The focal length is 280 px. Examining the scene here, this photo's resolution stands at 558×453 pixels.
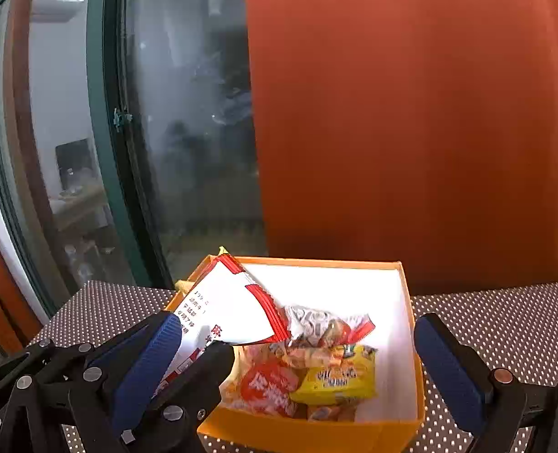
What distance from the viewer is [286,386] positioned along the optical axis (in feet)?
0.882

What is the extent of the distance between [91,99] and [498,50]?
0.824m

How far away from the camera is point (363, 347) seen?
12.01 inches

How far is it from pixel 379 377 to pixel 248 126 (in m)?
0.534

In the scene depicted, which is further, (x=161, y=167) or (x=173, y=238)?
(x=173, y=238)

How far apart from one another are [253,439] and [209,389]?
214mm

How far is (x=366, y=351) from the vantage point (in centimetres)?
29.7

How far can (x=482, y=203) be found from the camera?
37.0 centimetres

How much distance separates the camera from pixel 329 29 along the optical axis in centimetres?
29.6

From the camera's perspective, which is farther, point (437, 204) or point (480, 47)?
point (437, 204)

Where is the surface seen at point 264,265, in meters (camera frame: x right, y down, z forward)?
(-0.021, 0.058, 0.415)

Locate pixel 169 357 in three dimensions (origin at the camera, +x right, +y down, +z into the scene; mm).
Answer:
(-42, 48, 92)

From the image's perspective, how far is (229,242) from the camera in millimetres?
732

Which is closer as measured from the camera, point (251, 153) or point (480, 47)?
point (480, 47)

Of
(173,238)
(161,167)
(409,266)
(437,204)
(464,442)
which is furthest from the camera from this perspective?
(173,238)

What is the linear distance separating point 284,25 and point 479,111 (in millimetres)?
297

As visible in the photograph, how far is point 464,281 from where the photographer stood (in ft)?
1.452

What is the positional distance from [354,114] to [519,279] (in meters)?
0.474

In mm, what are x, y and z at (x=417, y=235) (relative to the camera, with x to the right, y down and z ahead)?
(225, 14, 419)

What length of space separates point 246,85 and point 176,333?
56.2cm

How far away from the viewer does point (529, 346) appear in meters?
0.289

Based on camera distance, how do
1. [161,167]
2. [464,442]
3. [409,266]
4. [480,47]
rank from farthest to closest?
[161,167] > [409,266] > [480,47] > [464,442]

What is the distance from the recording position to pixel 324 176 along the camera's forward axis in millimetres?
399
